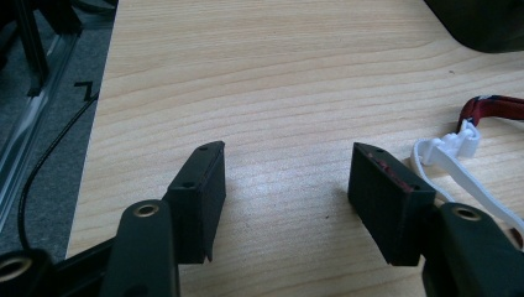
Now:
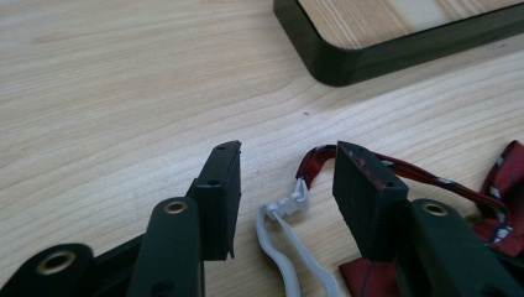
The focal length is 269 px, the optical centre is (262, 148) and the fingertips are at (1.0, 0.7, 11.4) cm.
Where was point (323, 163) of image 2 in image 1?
[480, 118]
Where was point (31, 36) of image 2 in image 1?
out of view
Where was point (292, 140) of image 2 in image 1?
[439, 93]
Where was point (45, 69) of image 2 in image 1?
[184, 0]
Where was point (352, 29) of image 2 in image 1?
out of view
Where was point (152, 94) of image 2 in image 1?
[286, 32]
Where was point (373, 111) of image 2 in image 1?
out of view
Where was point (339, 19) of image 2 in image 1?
out of view
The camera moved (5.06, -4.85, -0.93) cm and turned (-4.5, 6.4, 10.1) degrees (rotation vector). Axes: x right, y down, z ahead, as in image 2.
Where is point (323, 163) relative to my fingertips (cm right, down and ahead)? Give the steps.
In image 1: (480, 118)
Lens distortion: small
With the camera's turn undone = (480, 118) rotated by (4.5, -6.4, -10.1) degrees = (428, 66)
Disparity in x = 428 − 323 = 105 px
Pixels from centre = 428 − 262 = 166 px
Depth = (focal length × move right − pixels from centre × move ahead) ÷ disparity = (269 × 5.06 − 166 × (-0.93)) ÷ 105 = (1361.14 − (-154.38)) ÷ 105 = 1515.52 ÷ 105 = 14.4 cm
Right of the camera = (x − centre x) × depth ÷ focal length = (323 − 262) × 14.4 ÷ 269 = 3.3 cm
Down from the camera = (y − centre y) × depth ÷ focal length = (163 − 148) × 14.4 ÷ 269 = 0.8 cm
Offset = (right, down, depth) − fingertips = (3.3, 0.8, 14.4) − (1.0, 0.7, 11.4) = (2.3, 0.1, 3.0) cm
Would closing now pinch that exact spot? no
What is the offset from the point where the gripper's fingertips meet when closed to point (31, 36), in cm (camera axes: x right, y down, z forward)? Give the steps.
In image 1: out of view, so can't triangulate
Depth ≈ 18.3 cm
Right of the camera = (x − centre x) × depth ÷ focal length = (31 − 262) × 18.3 ÷ 269 = -15.7 cm
Down from the camera = (y − centre y) × depth ÷ focal length = (36 − 148) × 18.3 ÷ 269 = -7.6 cm
Offset = (right, down, depth) − fingertips = (-15.7, -7.6, 18.3) − (1.0, 0.7, 11.4) = (-16.7, -8.3, 6.9) cm
Would closing now pinch that exact spot? no
